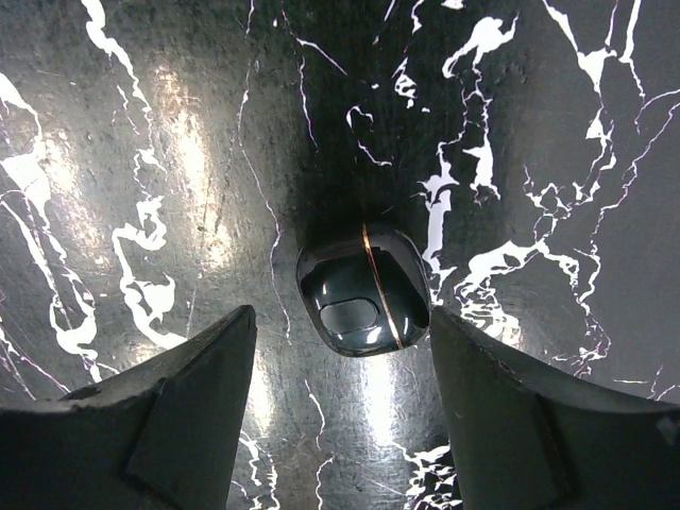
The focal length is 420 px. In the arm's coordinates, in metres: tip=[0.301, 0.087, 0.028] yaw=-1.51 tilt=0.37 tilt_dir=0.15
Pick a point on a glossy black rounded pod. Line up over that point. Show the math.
Glossy black rounded pod: at (362, 284)
Spot straight below the gripper: (339, 313)
Offset right in the picture ≈ 0.009 m
Offset up in the picture ≈ 0.013 m
Picture right, in the arm's axes = (cos(yaw), sin(yaw)) = (cos(-1.51), sin(-1.51)) = (0.061, -0.998)
Picture up, in the arm's axes = (-sin(yaw), cos(yaw)) = (0.998, 0.061)
Move = offset right · picture right + offset up · picture up = 0.009 · (0.061, -0.998) + 0.013 · (0.998, 0.061) = (0.014, -0.008) m
New position = tip + move = (0.301, 0.087) + (0.014, -0.008) = (0.315, 0.079) m
Distance to move = √(0.014² + (-0.008)²) = 0.016 m
Already lined up (within 0.02 m)? 0.016 < 0.02, so yes
